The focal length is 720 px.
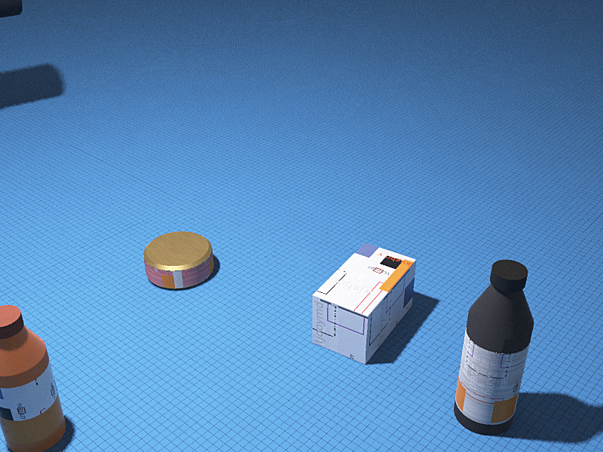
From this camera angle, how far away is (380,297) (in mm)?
750

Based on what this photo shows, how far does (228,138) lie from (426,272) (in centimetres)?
48.7

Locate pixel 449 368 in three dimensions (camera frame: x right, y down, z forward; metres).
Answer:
(0.157, 0.150, 0.757)

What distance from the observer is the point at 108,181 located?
1106mm

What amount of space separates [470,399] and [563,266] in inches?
12.68

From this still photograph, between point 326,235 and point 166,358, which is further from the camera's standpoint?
point 326,235

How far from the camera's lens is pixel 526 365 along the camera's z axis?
2.491 feet

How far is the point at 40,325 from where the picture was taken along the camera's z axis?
32.20 inches

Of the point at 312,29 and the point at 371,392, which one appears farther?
the point at 312,29

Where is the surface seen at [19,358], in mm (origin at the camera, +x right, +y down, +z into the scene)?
(-241, 113, 613)

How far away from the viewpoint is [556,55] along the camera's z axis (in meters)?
1.59

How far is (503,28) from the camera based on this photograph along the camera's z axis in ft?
5.79

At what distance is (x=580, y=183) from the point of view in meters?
1.10

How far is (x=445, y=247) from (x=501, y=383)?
0.33 m

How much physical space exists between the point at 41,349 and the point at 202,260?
0.886 feet

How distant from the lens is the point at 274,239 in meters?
0.97
